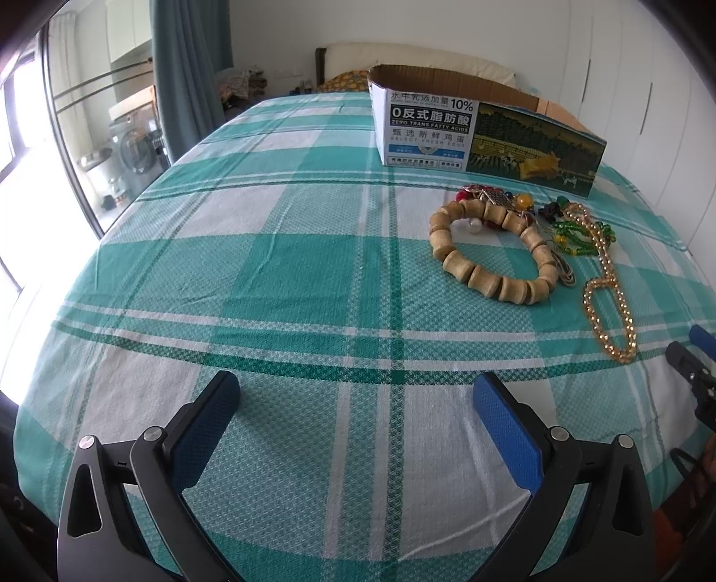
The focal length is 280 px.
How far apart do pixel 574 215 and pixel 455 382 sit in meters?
0.223

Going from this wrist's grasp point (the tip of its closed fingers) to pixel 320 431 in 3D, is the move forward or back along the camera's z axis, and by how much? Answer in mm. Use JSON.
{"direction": "back", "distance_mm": 31}

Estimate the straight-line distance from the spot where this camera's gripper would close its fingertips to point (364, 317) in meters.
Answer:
0.026

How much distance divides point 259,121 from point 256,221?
356 mm

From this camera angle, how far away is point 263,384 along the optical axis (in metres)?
0.112

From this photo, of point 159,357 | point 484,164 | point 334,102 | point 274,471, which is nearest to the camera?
point 274,471

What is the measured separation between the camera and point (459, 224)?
0.189 metres

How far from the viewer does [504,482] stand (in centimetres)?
8.1

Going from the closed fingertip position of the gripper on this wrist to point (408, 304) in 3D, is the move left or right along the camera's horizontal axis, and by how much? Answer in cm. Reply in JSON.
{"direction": "right", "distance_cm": 2.8}

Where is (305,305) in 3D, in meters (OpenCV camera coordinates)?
(-0.026, 0.004, 0.141)

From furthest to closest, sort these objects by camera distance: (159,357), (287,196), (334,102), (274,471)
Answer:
(334,102)
(287,196)
(159,357)
(274,471)

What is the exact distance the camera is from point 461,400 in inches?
4.22

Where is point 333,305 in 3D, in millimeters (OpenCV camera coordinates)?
(-11, 4, 141)

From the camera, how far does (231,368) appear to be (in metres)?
0.117

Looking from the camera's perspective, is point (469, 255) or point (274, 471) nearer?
point (274, 471)

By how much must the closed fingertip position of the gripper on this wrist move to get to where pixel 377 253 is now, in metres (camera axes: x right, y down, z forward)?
(0.014, -0.061, 0.036)

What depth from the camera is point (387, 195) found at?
214 millimetres

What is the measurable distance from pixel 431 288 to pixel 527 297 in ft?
0.190

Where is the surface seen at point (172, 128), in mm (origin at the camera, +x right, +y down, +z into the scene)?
(-1110, -1016, 1165)

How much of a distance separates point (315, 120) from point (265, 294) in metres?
0.371

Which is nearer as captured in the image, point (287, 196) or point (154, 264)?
point (154, 264)

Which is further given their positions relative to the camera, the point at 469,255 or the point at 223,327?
the point at 469,255

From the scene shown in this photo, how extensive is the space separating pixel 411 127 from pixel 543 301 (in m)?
0.189

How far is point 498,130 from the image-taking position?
8.19 inches

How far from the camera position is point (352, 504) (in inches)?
3.17

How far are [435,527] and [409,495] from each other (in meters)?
0.018

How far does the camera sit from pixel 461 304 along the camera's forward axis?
0.139 meters
